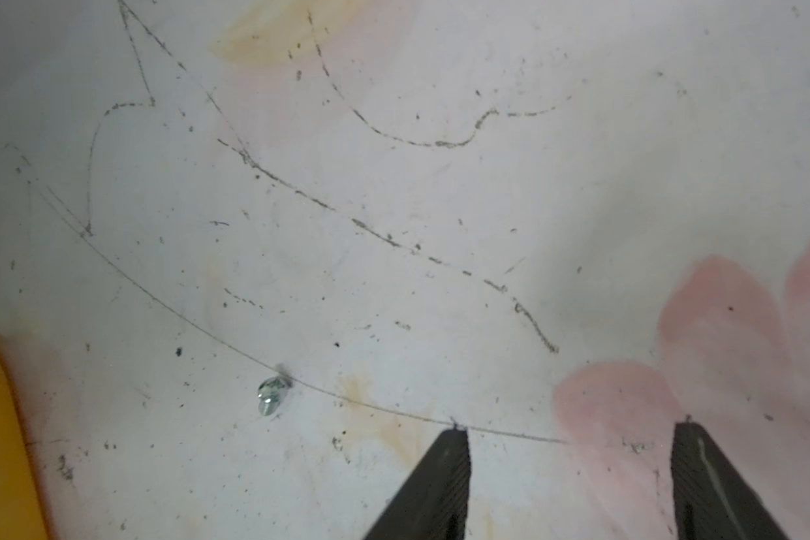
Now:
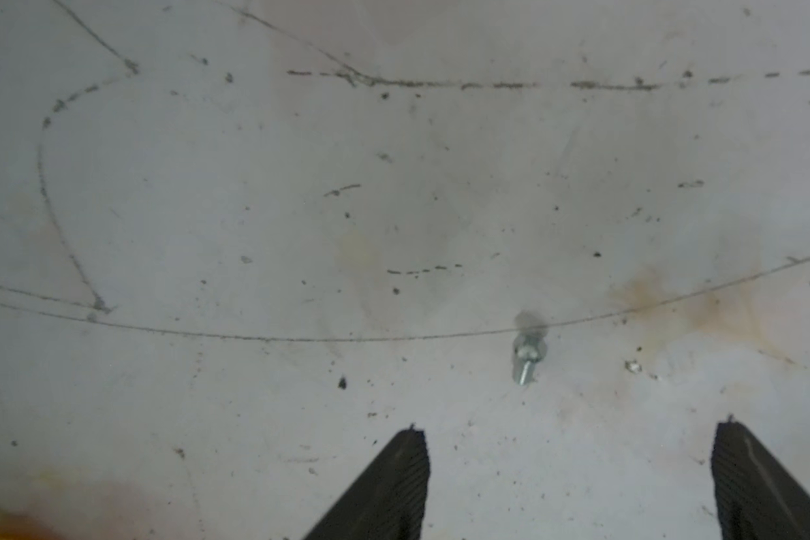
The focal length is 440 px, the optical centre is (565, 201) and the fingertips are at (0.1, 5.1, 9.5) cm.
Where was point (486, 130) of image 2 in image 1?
[300, 225]
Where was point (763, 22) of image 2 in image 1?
[468, 234]
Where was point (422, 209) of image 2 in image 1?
[254, 258]
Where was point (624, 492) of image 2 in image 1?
out of view
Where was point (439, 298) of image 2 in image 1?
[245, 323]
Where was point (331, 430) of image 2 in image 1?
[163, 381]
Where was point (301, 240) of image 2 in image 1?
[190, 244]
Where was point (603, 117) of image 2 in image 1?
[364, 250]
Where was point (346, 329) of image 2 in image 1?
[193, 315]
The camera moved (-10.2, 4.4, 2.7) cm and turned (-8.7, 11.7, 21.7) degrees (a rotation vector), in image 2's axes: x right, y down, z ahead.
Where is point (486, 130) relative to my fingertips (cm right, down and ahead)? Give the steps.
Same point in image 1: (300, 225)
Lens distortion: small
With the camera's turn undone = (300, 225) rotated by (8.7, -11.7, -21.7) degrees = (187, 287)
Parallax in x = 187 - 486 = -299 px
Pixels from centre = 187 - 565 = -378 px
Depth = (focal length * move right - pixels from centre * move ahead) / parallax = (440 * (-10.2) - (-378) * 2.7) / (-299) = (-4488 - (-1020.6)) / (-299) = -3467.4 / (-299) = 11.6 cm
Right of the camera ≈ -2.1 cm
Down from the camera ≈ -1.7 cm
From the fingertips = (right, down, depth) - fingertips = (-2.1, -1.7, 11.6) - (0.1, 5.1, 9.5) = (-2.2, -6.8, 2.1) cm
Is that point where the fingertips would close? no
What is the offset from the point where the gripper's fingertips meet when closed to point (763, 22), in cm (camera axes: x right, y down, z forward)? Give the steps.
Same point in image 1: (468, 234)
Lens distortion: small
With the camera's turn undone = (468, 234) rotated by (8.7, -11.7, -21.7) degrees = (379, 222)
Parallax in x = 379 - 763 = -384 px
Pixels from centre = 379 - 565 = -186 px
Depth = (focal length * move right - pixels from centre * move ahead) / parallax = (440 * (-10.2) - (-186) * 2.7) / (-384) = (-4488 - (-502.2)) / (-384) = -3985.8 / (-384) = 10.4 cm
Right of the camera ≈ 4.7 cm
Down from the camera ≈ -4.0 cm
From the fingertips = (right, down, depth) - fingertips = (4.7, -4.0, 10.4) - (0.1, 5.1, 9.5) = (4.6, -9.1, 0.9) cm
Is that point where the fingertips would close? no
